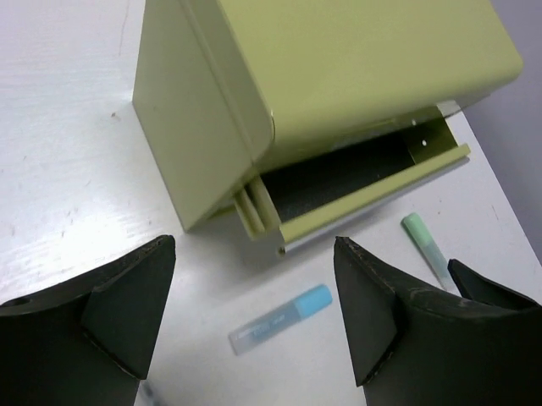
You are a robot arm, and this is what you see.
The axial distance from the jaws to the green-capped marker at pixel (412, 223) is 18.7 centimetres.
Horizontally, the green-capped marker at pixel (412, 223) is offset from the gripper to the right.
